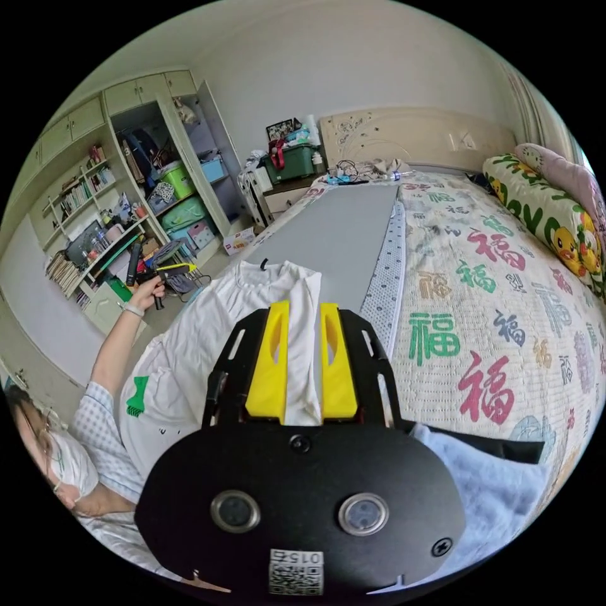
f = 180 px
1. Which one's further back, the spot at (172, 253) or the spot at (207, 369)?
The spot at (172, 253)
2. is the spot at (346, 163) more distant from the lens than the spot at (344, 251)
Yes
3. Checking: how far is the spot at (274, 151) from my camera right now?
154 cm
4. What is the depth value of the spot at (419, 315)?
34 cm
5. 150 cm — is the spot at (210, 201) closer than that to the camera?
No
6. What's the length of the vector from the spot at (172, 253) to the spot at (207, 369)?
169 cm
7. Calculate the distance from the spot at (344, 251) to the spot at (419, 315).
32 cm
